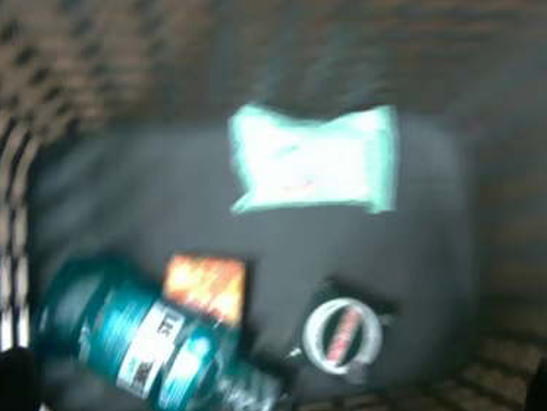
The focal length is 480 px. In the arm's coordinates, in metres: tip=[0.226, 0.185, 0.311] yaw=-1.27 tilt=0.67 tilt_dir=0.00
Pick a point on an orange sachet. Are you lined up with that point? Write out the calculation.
Orange sachet: pixel (207, 288)
Going straight down, the gripper lands at: (214, 325)
Error right in the picture ≈ -0.005 m
Error up in the picture ≈ 0.026 m
Picture right, in the arm's axes = (cos(yaw), sin(yaw)) = (cos(-1.27), sin(-1.27)) = (0.296, -0.955)
Picture up, in the arm's axes = (-sin(yaw), cos(yaw)) = (0.955, 0.296)
Move = error right × picture right + error up × picture up = -0.005 × (0.296, -0.955) + 0.026 × (0.955, 0.296) = (0.023, 0.012) m
Target = tip + move = (0.226, 0.185) + (0.023, 0.012) = (0.249, 0.197) m
Distance to move = √(0.023² + 0.012²) = 0.026 m
Lined up (within 0.02 m)? 0.026 ≥ 0.02, so no
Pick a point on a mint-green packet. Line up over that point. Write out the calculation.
Mint-green packet: pixel (314, 159)
Going straight down, the gripper lands at: (214, 325)
Error right in the picture ≈ 0.077 m
Error up in the picture ≈ 0.130 m
Picture right, in the arm's axes = (cos(yaw), sin(yaw)) = (cos(-1.27), sin(-1.27)) = (0.296, -0.955)
Picture up, in the arm's axes = (-sin(yaw), cos(yaw)) = (0.955, 0.296)
Move = error right × picture right + error up × picture up = 0.077 × (0.296, -0.955) + 0.130 × (0.955, 0.296) = (0.147, -0.035) m
Target = tip + move = (0.226, 0.185) + (0.147, -0.035) = (0.373, 0.150) m
Distance to move = √(0.147² + (-0.035)²) = 0.151 m
Already lined up (within 0.02 m)? 0.151 ≥ 0.02, so no
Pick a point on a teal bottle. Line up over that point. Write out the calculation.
Teal bottle: pixel (138, 339)
Going straight down, the gripper lands at: (214, 325)
Error right in the picture ≈ -0.050 m
Error up in the picture ≈ -0.009 m
Picture right, in the arm's axes = (cos(yaw), sin(yaw)) = (cos(-1.27), sin(-1.27)) = (0.296, -0.955)
Picture up, in the arm's axes = (-sin(yaw), cos(yaw)) = (0.955, 0.296)
Move = error right × picture right + error up × picture up = -0.050 × (0.296, -0.955) + (-0.009) × (0.955, 0.296) = (-0.023, 0.045) m
Target = tip + move = (0.226, 0.185) + (-0.023, 0.045) = (0.203, 0.230) m
Distance to move = √((-0.023)² + 0.045²) = 0.051 m
Already lined up (within 0.02 m)? 0.051 ≥ 0.02, so no
